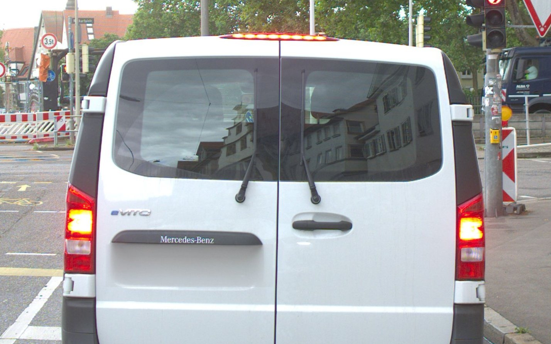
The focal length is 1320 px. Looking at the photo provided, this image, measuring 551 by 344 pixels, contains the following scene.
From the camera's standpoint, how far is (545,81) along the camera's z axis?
4417 cm

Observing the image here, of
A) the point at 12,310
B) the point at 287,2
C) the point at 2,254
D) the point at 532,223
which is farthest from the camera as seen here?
the point at 287,2

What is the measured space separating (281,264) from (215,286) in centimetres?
29

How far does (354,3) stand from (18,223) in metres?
34.9

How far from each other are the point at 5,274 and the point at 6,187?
10797mm

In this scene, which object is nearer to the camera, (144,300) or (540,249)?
(144,300)

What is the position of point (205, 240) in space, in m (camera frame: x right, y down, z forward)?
(-0.29, 0.28, 5.45)

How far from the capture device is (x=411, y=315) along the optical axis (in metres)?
5.50

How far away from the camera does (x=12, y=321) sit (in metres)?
9.51

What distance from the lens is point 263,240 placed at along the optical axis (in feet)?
17.9

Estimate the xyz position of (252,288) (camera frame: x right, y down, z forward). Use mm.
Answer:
(-92, 477, 5439)

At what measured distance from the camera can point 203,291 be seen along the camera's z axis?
544cm

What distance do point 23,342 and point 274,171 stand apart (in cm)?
391

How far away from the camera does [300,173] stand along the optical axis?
5490mm

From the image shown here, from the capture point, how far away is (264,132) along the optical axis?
5409 millimetres

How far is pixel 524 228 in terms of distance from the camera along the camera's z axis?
16392 mm

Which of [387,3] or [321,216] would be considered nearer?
[321,216]

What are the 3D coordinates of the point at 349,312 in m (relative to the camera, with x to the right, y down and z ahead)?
(0.31, 0.58, 5.49)

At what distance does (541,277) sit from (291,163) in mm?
6754

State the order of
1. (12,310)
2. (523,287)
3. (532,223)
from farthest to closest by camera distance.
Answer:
(532,223) → (523,287) → (12,310)

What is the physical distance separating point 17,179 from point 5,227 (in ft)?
29.3

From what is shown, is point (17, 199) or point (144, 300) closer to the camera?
point (144, 300)

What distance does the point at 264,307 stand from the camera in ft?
17.9
